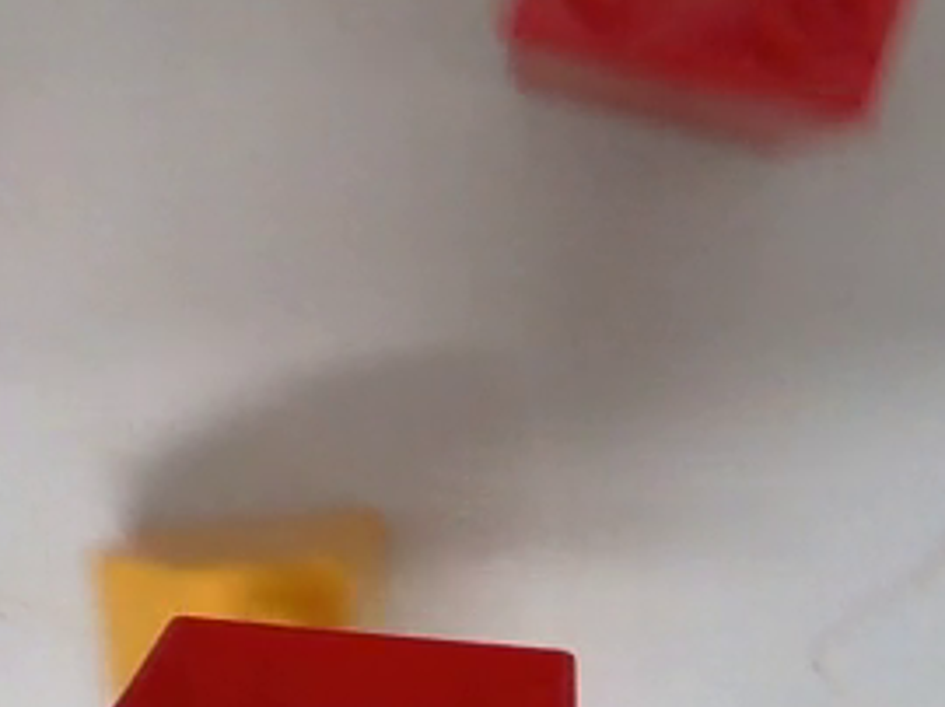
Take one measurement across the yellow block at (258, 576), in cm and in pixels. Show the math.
Real size ≈ 3.4 cm
Edge pixels: (106, 616), (388, 544)
Apparent size = √((388 - 106)² + (616 - 544)²) = 291 px
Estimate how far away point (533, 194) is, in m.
0.154
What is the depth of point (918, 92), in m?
0.146
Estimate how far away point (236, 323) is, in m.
0.163
